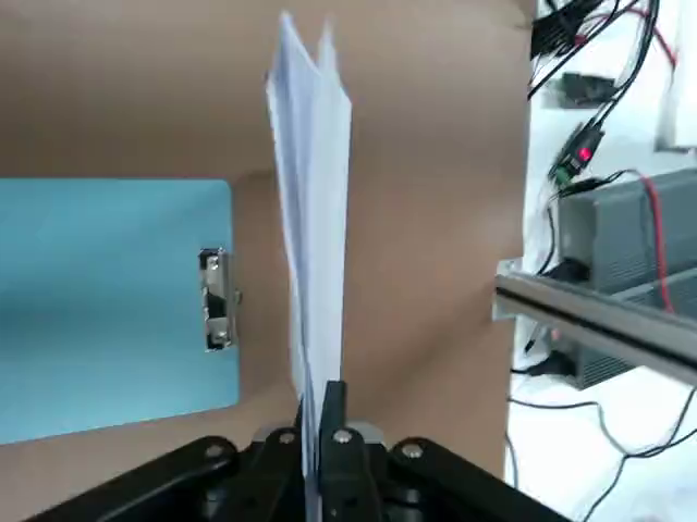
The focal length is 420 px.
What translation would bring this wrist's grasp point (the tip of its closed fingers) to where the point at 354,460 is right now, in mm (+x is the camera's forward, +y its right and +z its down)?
(-58, 9, -5)

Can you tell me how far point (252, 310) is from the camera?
413mm

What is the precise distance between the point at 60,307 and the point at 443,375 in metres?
0.404

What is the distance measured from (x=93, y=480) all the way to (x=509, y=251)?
49.9cm

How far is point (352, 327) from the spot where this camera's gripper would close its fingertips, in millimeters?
300

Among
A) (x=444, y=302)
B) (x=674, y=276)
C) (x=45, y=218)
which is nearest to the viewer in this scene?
(x=45, y=218)

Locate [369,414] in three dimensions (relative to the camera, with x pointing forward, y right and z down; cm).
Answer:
(48.5, 2.2, 17.0)

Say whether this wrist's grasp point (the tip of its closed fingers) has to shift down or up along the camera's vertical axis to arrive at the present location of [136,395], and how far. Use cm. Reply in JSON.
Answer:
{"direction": "down", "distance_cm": 6.8}

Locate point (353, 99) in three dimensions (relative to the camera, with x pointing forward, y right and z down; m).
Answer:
(0.409, 0.003, -0.163)

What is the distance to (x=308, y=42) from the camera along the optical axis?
0.384 meters

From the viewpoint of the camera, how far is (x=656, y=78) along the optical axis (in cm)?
54.2

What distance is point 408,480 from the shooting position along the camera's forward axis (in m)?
0.099

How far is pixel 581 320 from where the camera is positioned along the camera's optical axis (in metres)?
0.391

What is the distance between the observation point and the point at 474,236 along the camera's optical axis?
0.490 m

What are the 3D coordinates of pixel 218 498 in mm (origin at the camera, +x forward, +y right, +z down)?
(78, -25, 43)

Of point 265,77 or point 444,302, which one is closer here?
point 265,77

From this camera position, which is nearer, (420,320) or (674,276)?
(420,320)

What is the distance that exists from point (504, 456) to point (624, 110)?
0.485m

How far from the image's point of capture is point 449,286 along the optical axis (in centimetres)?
49.0

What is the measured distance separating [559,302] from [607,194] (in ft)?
0.596

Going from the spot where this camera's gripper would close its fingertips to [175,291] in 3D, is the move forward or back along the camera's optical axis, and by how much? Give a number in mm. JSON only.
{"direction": "forward", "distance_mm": 227}

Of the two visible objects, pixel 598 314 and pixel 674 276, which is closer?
pixel 598 314

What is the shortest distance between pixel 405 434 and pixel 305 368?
0.430m

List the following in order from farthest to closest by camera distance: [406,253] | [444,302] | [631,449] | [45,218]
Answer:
[631,449] → [444,302] → [406,253] → [45,218]

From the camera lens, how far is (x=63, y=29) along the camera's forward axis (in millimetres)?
318

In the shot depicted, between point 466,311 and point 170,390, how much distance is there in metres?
0.334

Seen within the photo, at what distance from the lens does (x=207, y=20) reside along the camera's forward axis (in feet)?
1.152
